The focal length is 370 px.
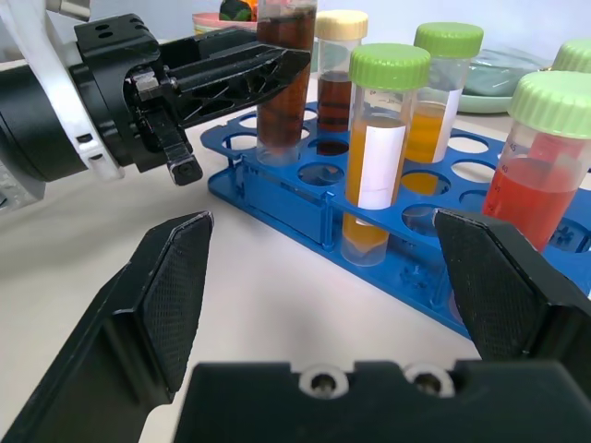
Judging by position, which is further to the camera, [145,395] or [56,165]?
[56,165]

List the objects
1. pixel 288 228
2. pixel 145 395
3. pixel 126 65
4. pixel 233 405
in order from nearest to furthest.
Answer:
1. pixel 233 405
2. pixel 145 395
3. pixel 126 65
4. pixel 288 228

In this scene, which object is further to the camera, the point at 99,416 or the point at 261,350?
the point at 261,350

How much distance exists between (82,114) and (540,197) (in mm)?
183

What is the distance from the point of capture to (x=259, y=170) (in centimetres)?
23.0

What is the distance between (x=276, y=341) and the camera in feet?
0.575

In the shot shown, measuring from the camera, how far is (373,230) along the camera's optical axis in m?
0.201

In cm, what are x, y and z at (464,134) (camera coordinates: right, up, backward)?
(13.1, 6.6, -27.5)

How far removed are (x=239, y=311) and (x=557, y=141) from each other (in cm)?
15.5

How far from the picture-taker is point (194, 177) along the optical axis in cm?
14.6

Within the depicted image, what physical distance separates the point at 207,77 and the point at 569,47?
16.7 cm

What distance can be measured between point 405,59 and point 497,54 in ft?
1.251

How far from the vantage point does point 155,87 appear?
0.146 metres

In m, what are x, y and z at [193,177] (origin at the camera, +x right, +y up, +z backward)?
(-0.039, 0.017, -0.145)

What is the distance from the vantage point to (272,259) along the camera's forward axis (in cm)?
22.4

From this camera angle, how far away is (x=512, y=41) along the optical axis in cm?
48.2

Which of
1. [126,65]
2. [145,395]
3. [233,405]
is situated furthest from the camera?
[126,65]

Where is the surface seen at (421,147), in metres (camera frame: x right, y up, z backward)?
(0.081, 0.046, -0.228)

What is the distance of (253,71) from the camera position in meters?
0.164

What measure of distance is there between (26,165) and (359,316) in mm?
170

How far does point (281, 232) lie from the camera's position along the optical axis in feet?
0.799

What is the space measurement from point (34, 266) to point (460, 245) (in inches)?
9.17

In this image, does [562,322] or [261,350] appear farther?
[261,350]
